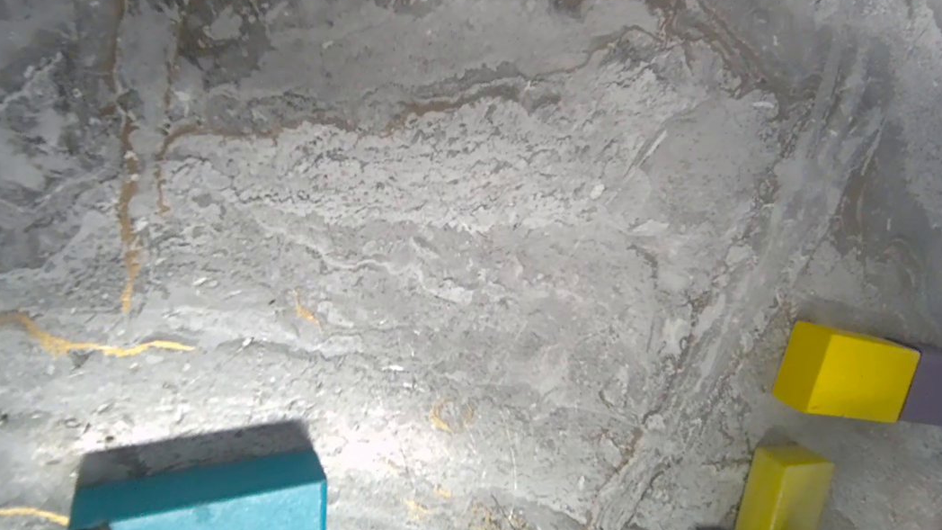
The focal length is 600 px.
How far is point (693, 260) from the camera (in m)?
0.207
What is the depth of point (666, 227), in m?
0.200
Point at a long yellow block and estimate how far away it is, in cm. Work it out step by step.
Pixel: (788, 483)
Edges: (743, 499), (818, 521)
Apparent size = sqrt((818 - 743)^2 + (521 - 499)^2) = 78 px
Physical size: about 3.2 cm
Depth = focal length * physical size / apparent size = 600 * 3.2 / 78 = 24.6 cm
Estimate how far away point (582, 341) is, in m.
0.196
